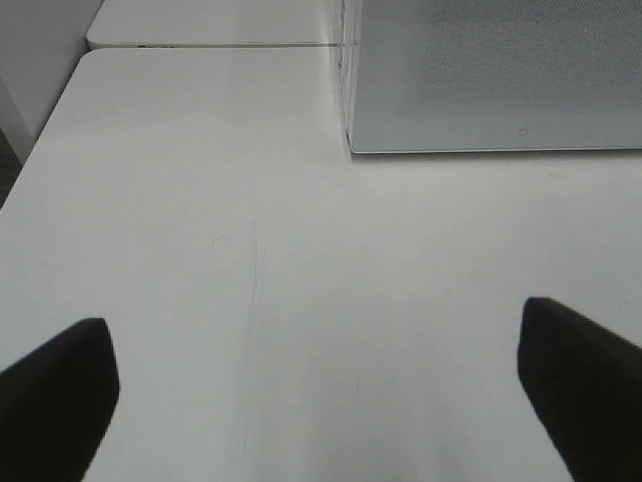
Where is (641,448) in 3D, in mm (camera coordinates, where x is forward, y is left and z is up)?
(83, -52, -33)

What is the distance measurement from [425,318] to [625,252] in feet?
0.673

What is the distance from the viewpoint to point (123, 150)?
21.68 inches

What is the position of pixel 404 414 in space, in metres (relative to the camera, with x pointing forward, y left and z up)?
(0.366, -0.059, -0.123)

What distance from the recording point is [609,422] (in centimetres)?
9.1

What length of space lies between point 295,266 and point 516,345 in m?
0.192

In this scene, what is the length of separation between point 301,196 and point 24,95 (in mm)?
333

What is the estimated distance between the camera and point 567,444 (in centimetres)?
10.6

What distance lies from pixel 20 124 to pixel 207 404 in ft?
1.311

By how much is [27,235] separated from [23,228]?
11mm

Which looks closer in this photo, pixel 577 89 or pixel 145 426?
pixel 145 426

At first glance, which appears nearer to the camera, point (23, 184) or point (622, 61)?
point (622, 61)

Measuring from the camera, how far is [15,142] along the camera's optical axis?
1.887ft

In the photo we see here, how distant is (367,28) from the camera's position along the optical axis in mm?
412

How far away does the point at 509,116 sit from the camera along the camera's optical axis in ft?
1.645

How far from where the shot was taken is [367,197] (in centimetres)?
50.8

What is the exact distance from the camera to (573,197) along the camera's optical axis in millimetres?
511

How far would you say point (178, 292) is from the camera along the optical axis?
0.430 m

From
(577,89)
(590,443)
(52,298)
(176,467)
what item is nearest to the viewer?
(590,443)

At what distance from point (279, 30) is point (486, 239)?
45.4 cm

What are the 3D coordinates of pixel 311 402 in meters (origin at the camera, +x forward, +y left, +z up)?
(0.371, 0.007, -0.116)

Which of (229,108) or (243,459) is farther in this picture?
(229,108)

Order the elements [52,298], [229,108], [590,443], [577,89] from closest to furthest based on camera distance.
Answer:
[590,443], [52,298], [577,89], [229,108]
